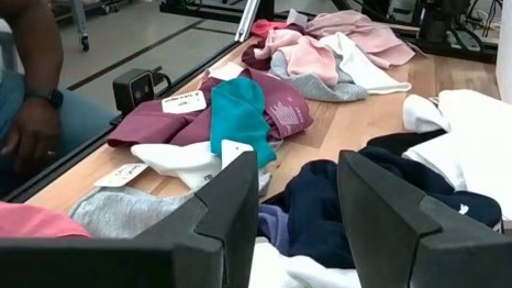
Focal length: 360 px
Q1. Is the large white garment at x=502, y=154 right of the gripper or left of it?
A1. Right.

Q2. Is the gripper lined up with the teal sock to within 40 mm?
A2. No.

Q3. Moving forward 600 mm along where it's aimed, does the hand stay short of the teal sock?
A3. No.

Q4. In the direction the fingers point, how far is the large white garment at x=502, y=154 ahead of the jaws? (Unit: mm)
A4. 186 mm.

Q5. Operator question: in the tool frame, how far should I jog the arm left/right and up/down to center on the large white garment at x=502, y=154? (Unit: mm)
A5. 205 mm right; 96 mm down.

